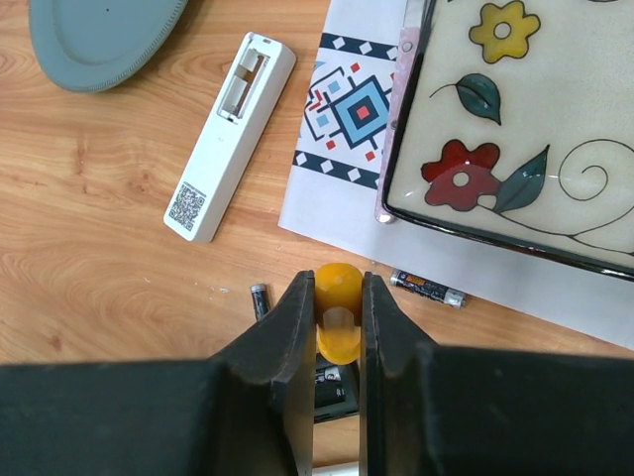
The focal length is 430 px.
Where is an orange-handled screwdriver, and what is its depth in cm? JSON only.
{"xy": [337, 283], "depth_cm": 12.8}
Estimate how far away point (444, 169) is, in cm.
22.9
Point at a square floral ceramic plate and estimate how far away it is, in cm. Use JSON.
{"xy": [594, 149], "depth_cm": 20.1}
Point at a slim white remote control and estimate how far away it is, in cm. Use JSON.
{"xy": [229, 139], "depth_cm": 28.9}
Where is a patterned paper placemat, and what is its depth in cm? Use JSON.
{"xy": [347, 110], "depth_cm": 26.8}
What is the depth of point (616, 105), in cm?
19.9
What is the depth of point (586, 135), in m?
0.20
